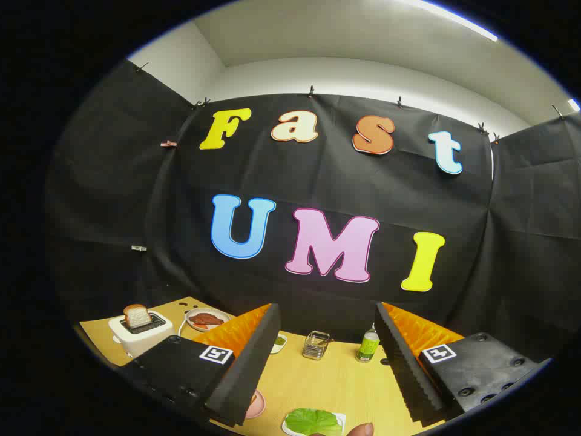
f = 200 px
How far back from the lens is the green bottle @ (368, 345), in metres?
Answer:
roughly 0.474 metres
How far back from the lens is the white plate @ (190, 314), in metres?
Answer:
roughly 0.678 metres
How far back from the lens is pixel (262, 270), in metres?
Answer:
roughly 0.813 metres
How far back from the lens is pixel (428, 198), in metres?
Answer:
roughly 0.674 metres
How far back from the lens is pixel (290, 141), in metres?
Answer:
roughly 0.860 metres
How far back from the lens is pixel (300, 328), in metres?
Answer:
roughly 0.741 metres
